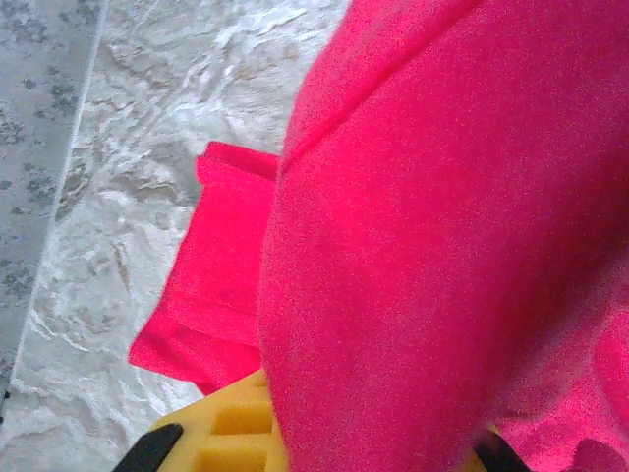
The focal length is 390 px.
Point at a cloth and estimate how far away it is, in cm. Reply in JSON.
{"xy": [198, 338], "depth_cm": 31.2}
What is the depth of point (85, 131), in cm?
39.8
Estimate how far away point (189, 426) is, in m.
0.06
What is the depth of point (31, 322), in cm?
40.6
